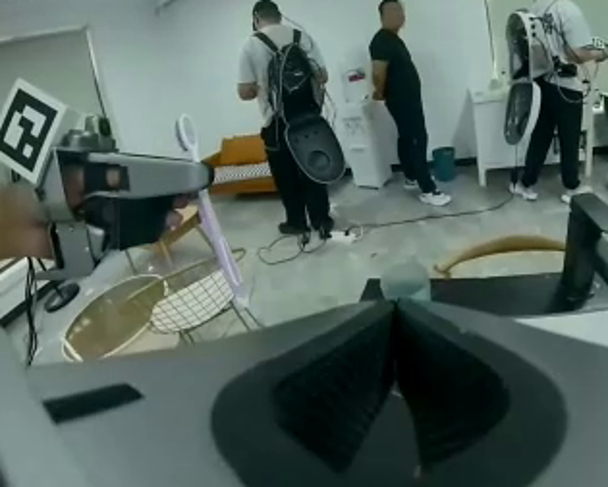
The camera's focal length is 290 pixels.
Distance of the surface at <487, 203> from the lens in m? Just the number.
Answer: 1.8
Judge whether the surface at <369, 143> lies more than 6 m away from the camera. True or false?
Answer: false
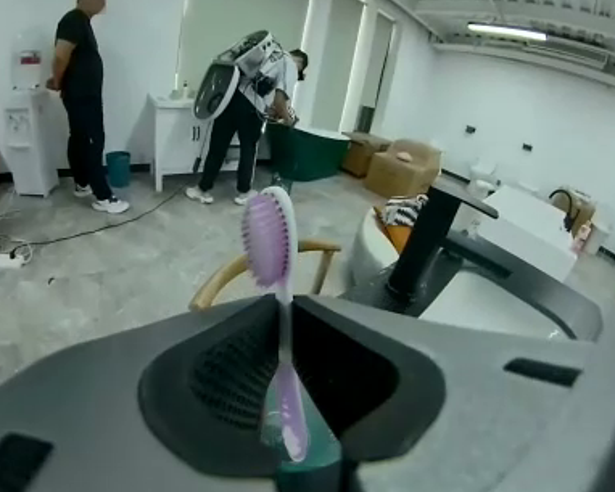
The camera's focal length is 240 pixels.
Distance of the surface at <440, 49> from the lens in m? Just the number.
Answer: 3.5
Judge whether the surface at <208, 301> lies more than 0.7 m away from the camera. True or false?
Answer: false
